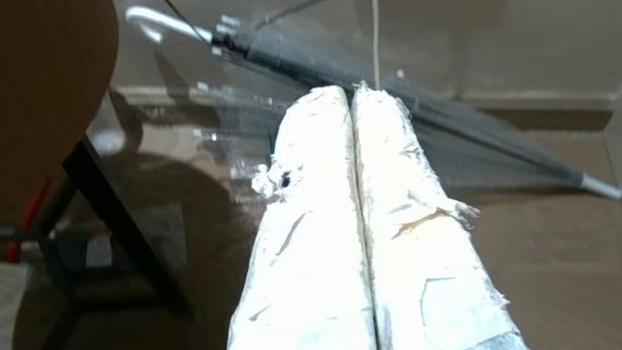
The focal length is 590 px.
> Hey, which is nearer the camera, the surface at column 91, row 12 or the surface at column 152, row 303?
surface at column 91, row 12
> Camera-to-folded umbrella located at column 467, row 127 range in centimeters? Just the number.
80
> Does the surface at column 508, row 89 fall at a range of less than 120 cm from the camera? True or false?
True
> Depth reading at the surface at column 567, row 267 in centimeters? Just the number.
79
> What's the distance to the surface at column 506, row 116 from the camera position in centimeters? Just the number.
89
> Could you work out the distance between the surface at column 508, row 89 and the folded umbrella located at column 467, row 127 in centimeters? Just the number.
11
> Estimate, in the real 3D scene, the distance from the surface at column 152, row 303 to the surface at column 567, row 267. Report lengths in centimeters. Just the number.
55
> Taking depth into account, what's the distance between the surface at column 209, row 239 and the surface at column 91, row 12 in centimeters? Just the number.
48
